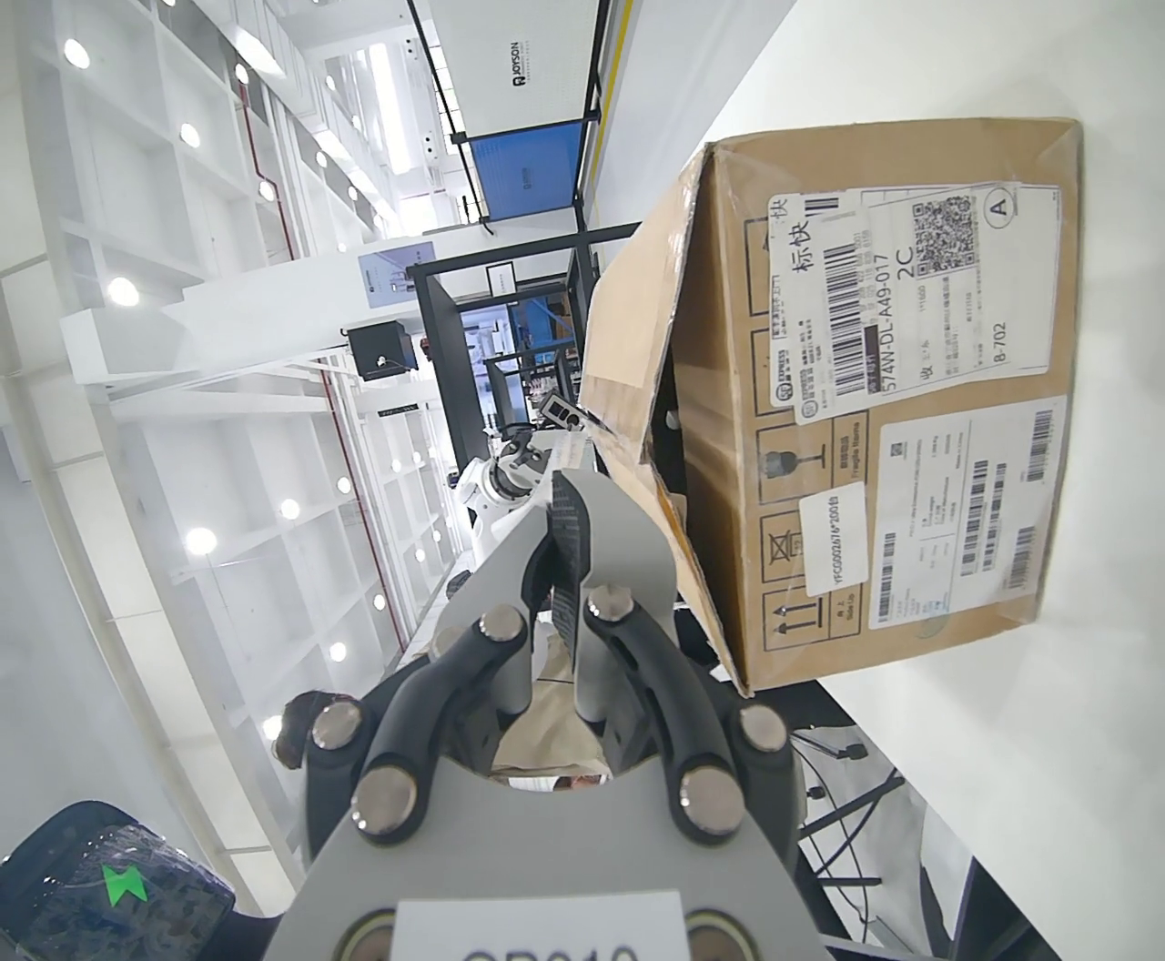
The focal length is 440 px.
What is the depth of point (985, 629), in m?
0.214
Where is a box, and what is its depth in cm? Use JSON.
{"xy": [911, 410], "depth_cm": 17.8}
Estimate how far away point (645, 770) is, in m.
0.061
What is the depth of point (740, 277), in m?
0.158
